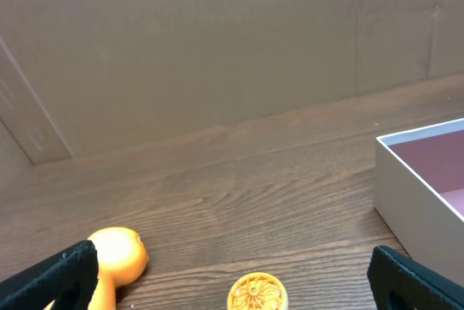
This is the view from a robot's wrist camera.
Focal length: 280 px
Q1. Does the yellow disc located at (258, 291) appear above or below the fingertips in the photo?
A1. below

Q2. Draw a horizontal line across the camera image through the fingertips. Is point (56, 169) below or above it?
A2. above

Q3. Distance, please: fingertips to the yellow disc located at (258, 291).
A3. 16.5 cm

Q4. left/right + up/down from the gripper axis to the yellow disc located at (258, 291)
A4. right: 1.9 cm; down: 13.5 cm

